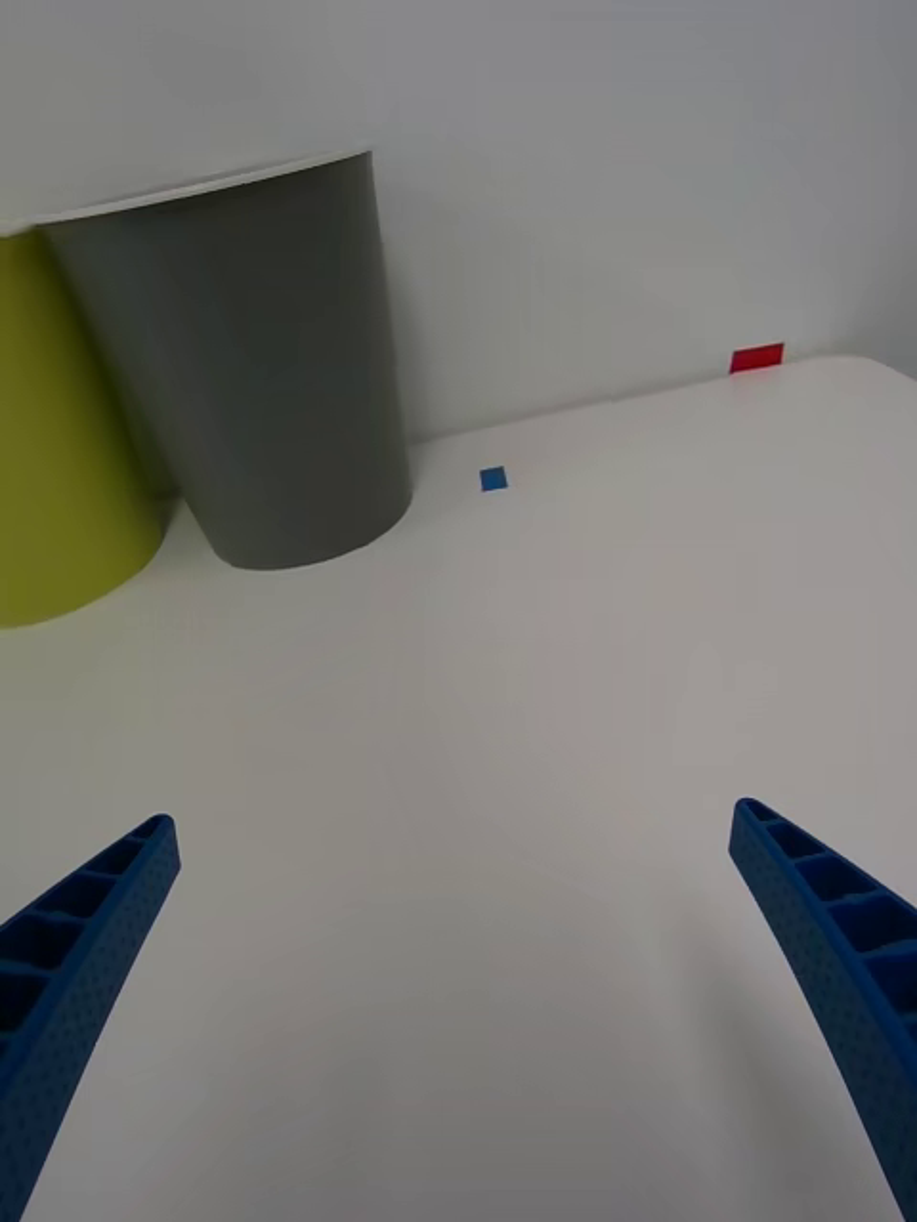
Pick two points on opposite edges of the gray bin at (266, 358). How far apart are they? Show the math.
Physical size ~ 22.6 cm
Edge pixels: (208, 190), (287, 566)
Apparent size = sqrt((287 - 208)**2 + (566 - 190)**2) = 384 px
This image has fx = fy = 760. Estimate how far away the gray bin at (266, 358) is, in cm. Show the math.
Depth = focal length * physical size / apparent size = 760 * 22.6 / 384 = 44.7 cm
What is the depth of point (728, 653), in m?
0.359
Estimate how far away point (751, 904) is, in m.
0.253
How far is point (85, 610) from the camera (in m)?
0.521
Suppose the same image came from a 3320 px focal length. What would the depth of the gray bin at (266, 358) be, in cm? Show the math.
Depth = focal length * physical size / apparent size = 3320 * 22.6 / 384 = 195.4 cm
